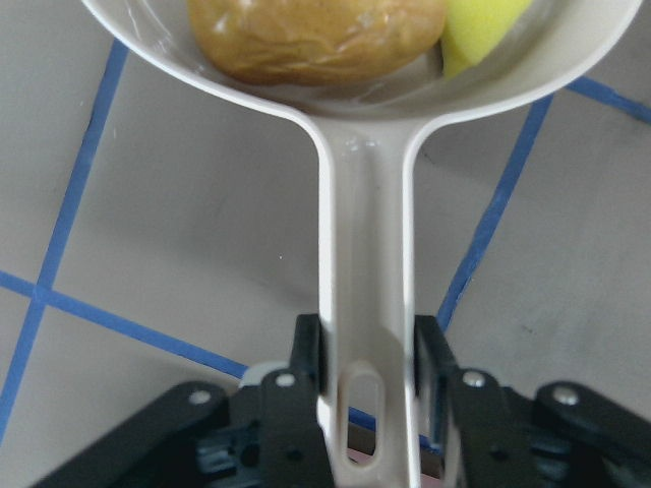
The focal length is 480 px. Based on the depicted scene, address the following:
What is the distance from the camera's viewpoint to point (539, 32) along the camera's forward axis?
18.1 cm

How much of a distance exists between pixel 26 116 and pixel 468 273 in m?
0.251

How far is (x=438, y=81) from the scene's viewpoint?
0.197m

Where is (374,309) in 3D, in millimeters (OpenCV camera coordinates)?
(13, 22, 156)

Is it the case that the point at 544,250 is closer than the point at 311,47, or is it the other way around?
the point at 311,47

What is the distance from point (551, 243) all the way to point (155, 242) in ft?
0.726

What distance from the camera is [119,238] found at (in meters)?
0.258

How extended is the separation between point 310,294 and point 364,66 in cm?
13.4

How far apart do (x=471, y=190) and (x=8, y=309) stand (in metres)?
0.263

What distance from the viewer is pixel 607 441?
0.094m

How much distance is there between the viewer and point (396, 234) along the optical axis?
0.155m

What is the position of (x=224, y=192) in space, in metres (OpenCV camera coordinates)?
(-0.059, -0.027, 0.257)

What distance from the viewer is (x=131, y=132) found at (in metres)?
0.250

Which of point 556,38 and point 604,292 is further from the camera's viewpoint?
point 604,292

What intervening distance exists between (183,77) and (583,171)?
0.220 m

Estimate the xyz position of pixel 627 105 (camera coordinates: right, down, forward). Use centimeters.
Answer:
(16.1, -7.6, 26.1)

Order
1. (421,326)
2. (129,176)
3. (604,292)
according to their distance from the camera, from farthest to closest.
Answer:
(604,292) > (129,176) > (421,326)

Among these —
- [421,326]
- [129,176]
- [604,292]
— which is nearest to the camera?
[421,326]

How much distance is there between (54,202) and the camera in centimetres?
25.3

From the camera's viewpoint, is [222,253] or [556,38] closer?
[556,38]

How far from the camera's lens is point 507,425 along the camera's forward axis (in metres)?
0.091

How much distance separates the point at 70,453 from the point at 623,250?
1.115ft

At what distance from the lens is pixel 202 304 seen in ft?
0.870
